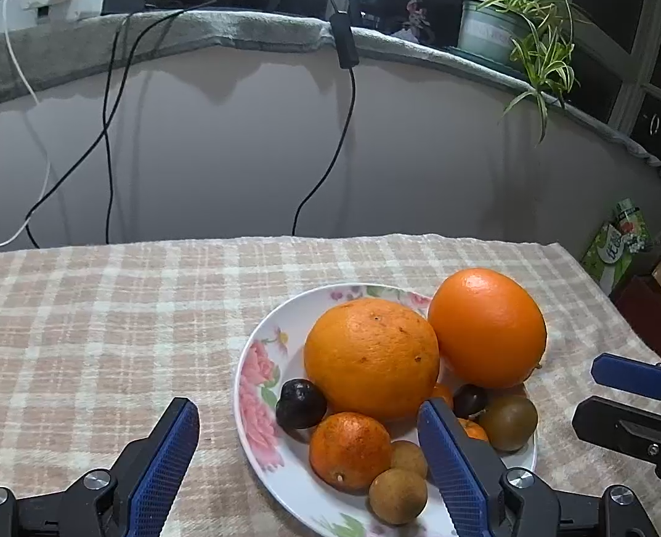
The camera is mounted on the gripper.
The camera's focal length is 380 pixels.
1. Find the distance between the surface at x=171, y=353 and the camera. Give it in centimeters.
22.5
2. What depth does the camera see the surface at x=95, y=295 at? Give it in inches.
9.6
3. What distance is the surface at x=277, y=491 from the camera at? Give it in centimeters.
14.0
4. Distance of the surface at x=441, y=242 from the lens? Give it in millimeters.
409
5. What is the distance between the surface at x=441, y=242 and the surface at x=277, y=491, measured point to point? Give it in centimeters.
33.0
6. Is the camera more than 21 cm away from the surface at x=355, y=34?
Yes.
